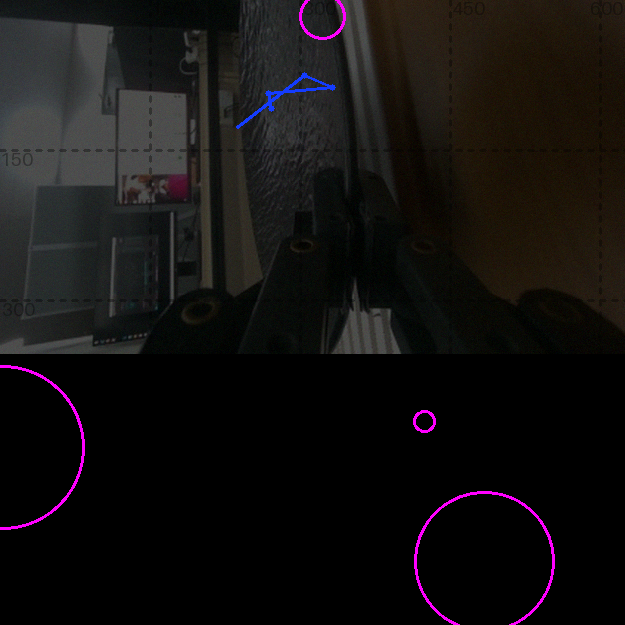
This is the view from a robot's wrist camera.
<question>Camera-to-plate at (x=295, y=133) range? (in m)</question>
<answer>Around 0.18 metres</answer>
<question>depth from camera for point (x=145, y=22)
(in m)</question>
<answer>Around 1.23 metres</answer>
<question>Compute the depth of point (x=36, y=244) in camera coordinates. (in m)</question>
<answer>Around 1.67 metres</answer>
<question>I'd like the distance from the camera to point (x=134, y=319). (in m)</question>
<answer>Around 1.50 metres</answer>
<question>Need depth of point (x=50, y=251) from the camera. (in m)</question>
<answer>Around 1.69 metres</answer>
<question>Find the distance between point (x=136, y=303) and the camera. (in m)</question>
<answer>Around 1.52 metres</answer>
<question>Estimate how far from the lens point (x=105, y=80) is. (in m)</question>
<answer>Around 3.41 metres</answer>
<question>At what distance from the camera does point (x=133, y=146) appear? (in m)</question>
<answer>Around 1.63 metres</answer>
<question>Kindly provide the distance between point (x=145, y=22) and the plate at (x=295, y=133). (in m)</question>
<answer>Around 1.35 metres</answer>
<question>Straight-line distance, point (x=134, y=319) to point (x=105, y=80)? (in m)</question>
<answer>Around 2.91 metres</answer>
